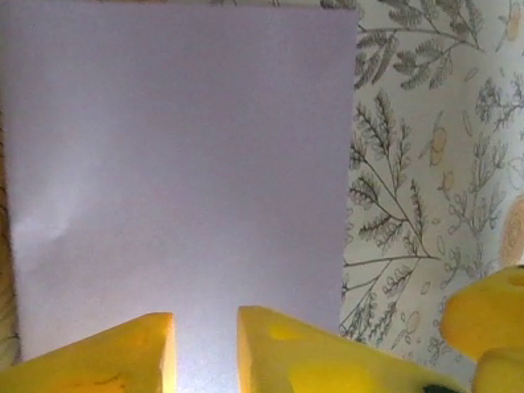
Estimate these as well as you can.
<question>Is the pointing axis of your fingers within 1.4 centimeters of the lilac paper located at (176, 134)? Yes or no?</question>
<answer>no</answer>
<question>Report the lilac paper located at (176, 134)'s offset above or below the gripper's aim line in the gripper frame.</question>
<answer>Move 2.9 centimeters up.</answer>
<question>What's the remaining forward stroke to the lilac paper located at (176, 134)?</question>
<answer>It's 2.4 centimeters.</answer>
